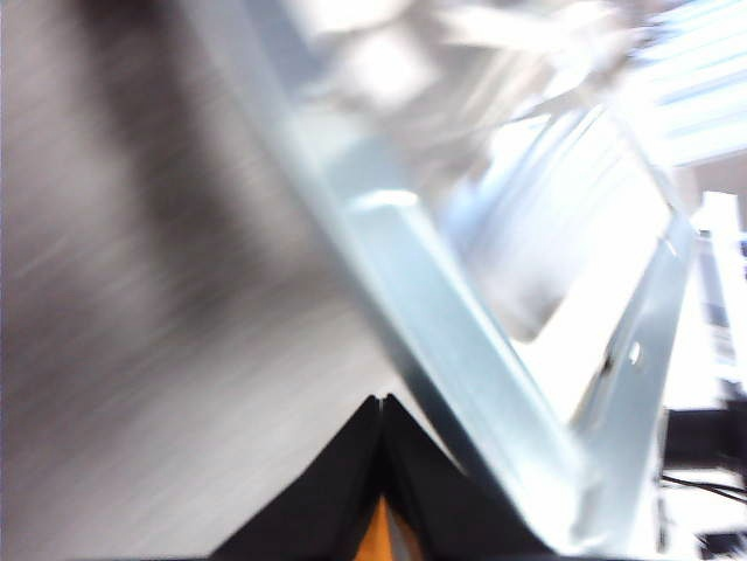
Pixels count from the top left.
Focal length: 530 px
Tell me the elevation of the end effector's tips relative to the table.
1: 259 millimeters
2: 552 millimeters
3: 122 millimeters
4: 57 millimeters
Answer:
4
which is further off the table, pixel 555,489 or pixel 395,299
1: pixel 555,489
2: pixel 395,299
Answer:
1
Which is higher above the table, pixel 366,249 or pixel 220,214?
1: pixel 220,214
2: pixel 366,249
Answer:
2
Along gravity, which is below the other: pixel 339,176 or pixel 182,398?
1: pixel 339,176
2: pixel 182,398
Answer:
2
